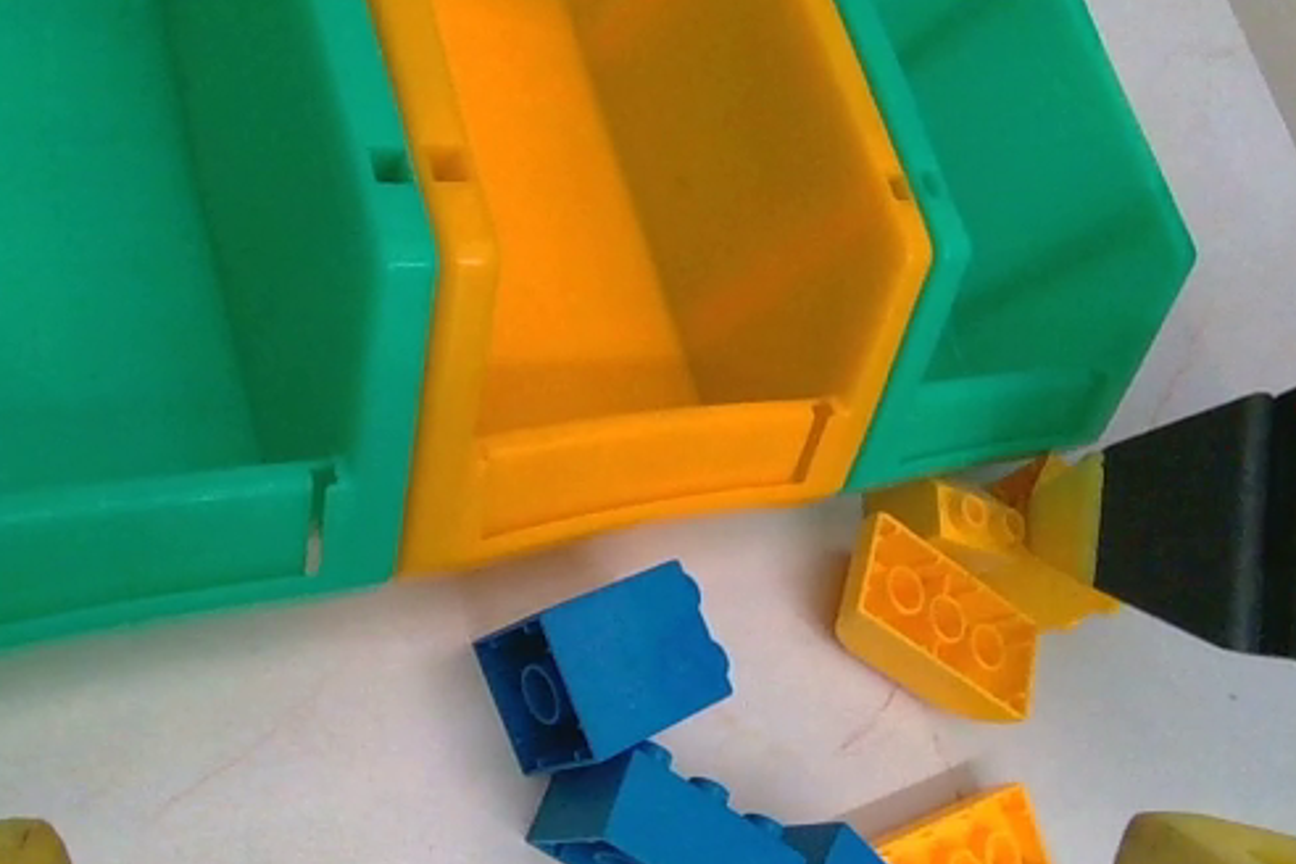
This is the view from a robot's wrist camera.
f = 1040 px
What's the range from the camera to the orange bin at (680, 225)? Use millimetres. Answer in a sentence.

Its depth is about 279 mm.

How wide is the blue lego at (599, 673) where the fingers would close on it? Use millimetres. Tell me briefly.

Close to 31 mm.

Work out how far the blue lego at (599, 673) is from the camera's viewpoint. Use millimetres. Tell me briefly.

Roughly 207 mm.

